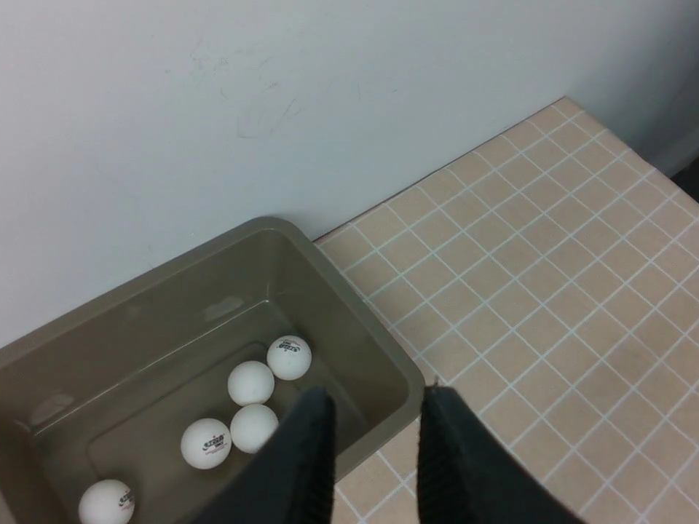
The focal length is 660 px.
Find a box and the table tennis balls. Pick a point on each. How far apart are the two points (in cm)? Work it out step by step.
Box: pixel (378, 343), depth ≈ 53.7 cm
Table tennis balls: pixel (207, 442), depth ≈ 52.9 cm
Difference across the image ≈ 15.9 cm
Depth difference = 53.7 − 52.9 = 0.8 cm
Total distance = √(difference across the image² + depth difference²) = √(15.9² + 0.8²) = 15.9 cm
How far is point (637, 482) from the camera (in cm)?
59.5
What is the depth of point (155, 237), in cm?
52.0
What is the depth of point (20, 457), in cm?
51.1
